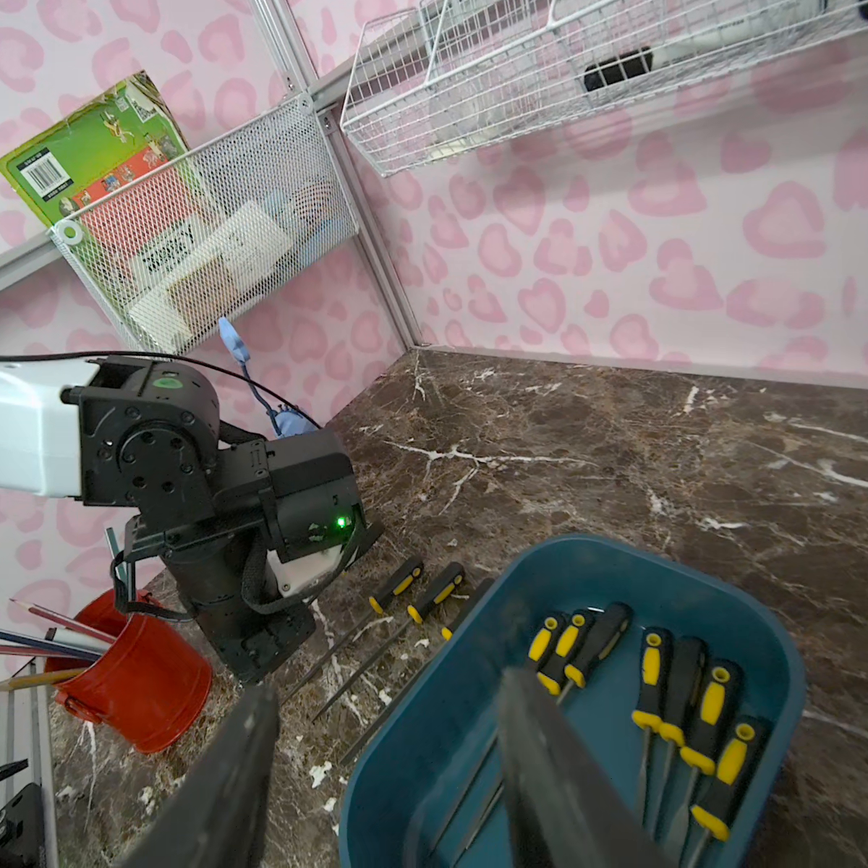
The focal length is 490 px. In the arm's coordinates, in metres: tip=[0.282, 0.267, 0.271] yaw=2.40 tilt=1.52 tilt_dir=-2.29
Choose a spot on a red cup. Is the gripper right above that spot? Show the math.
Red cup: at (140, 691)
Going straight down, the gripper lands: below the picture
Offset right in the picture ≈ -0.317 m
Offset up in the picture ≈ 0.210 m
Picture right, in the arm's axes = (cos(yaw), sin(yaw)) = (cos(2.40), sin(2.40)) = (-0.737, 0.675)
Picture up, in the arm's axes = (-sin(yaw), cos(yaw)) = (-0.675, -0.737)
Move = offset right × picture right + offset up × picture up = -0.317 × (-0.737, 0.675) + 0.210 × (-0.675, -0.737) = (0.092, -0.369) m
Goal = tip + move = (0.282, 0.267) + (0.092, -0.369) = (0.374, -0.102) m
Distance to move = √(0.092² + (-0.369)²) = 0.380 m
Lined up (within 0.02 m)? 0.380 ≥ 0.02, so no
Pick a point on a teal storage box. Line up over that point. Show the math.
Teal storage box: at (579, 571)
Going straight down, the gripper lands: below the picture
Offset right in the picture ≈ 0.064 m
Offset up in the picture ≈ 0.207 m
Picture right, in the arm's axes = (cos(yaw), sin(yaw)) = (cos(2.40), sin(2.40)) = (-0.737, 0.675)
Picture up, in the arm's axes = (-sin(yaw), cos(yaw)) = (-0.675, -0.737)
Move = offset right × picture right + offset up × picture up = 0.064 × (-0.737, 0.675) + 0.207 × (-0.675, -0.737) = (-0.187, -0.109) m
Goal = tip + move = (0.282, 0.267) + (-0.187, -0.109) = (0.095, 0.158) m
Distance to move = √((-0.187)² + (-0.109)²) = 0.216 m
Lined up to begin with (within 0.02 m)? 0.216 ≥ 0.02, so no
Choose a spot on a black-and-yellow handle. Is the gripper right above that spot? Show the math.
Black-and-yellow handle: at (410, 571)
Going straight down, the gripper lands: below the picture
Offset right in the picture ≈ -0.073 m
Offset up in the picture ≈ 0.283 m
Picture right, in the arm's axes = (cos(yaw), sin(yaw)) = (cos(2.40), sin(2.40)) = (-0.737, 0.675)
Picture up, in the arm's axes = (-sin(yaw), cos(yaw)) = (-0.675, -0.737)
Move = offset right × picture right + offset up × picture up = -0.073 × (-0.737, 0.675) + 0.283 × (-0.675, -0.737) = (-0.137, -0.258) m
Goal = tip + move = (0.282, 0.267) + (-0.137, -0.258) = (0.145, 0.009) m
Distance to move = √((-0.137)² + (-0.258)²) = 0.292 m
Lined up (within 0.02 m)? 0.292 ≥ 0.02, so no
